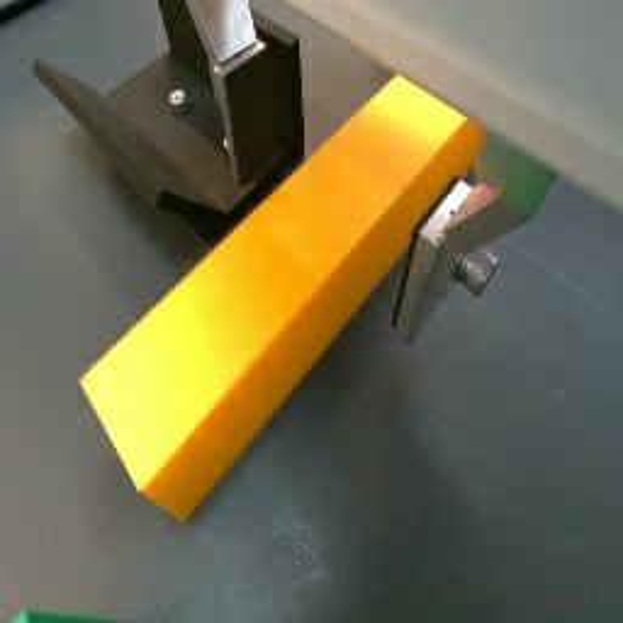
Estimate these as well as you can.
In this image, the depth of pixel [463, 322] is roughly 16.1 cm.
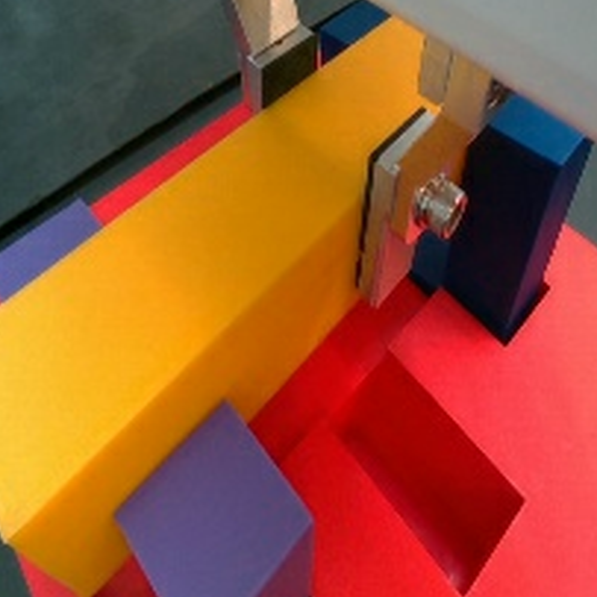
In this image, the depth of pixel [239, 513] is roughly 9.3 cm.
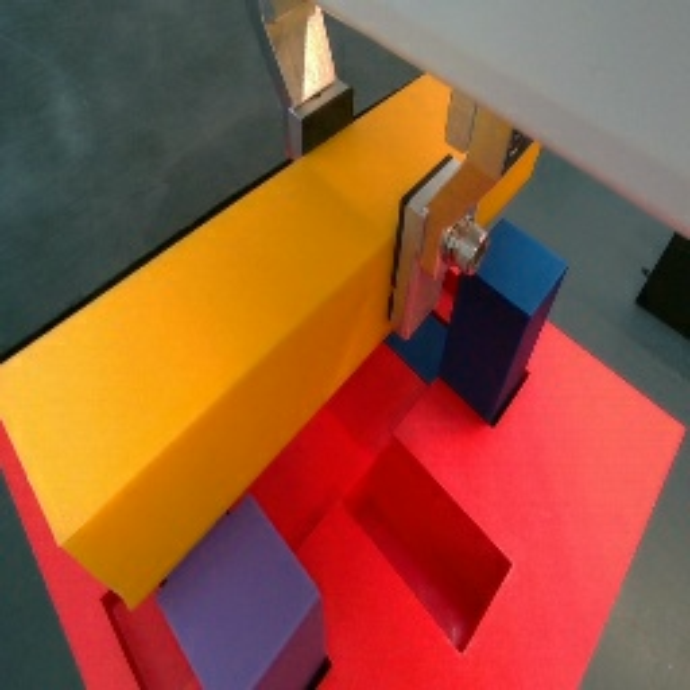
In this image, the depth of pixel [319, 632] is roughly 12.2 cm.
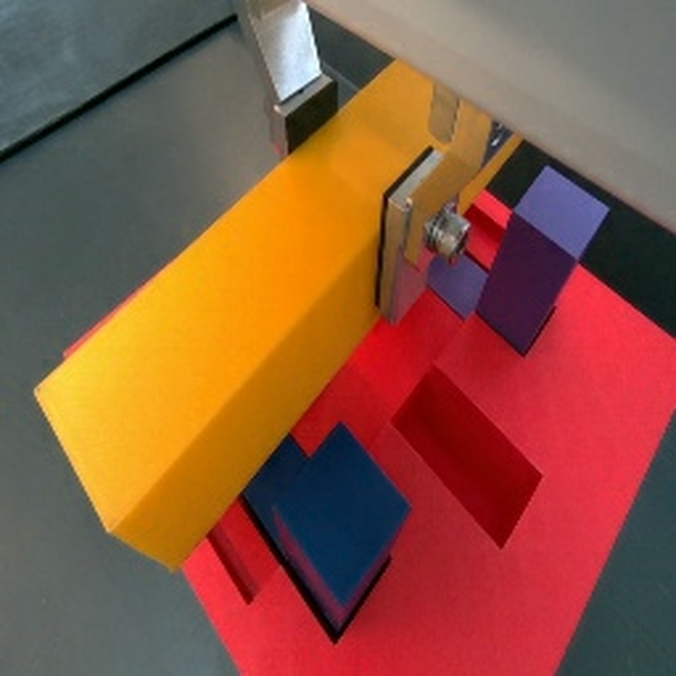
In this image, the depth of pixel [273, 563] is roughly 17.5 cm.
